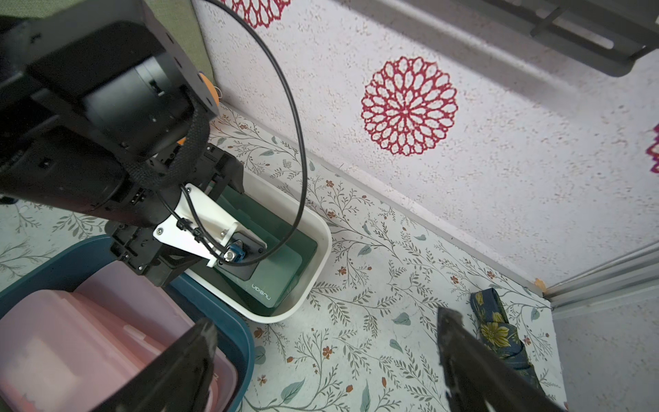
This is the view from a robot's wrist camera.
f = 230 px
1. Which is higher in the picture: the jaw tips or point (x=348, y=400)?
The jaw tips
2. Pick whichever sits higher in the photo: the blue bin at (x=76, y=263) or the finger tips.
The blue bin at (x=76, y=263)
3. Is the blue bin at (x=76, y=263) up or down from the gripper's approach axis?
Down
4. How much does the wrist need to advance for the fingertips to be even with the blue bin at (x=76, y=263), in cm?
14.3 centimetres
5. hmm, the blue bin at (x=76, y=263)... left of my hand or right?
Left
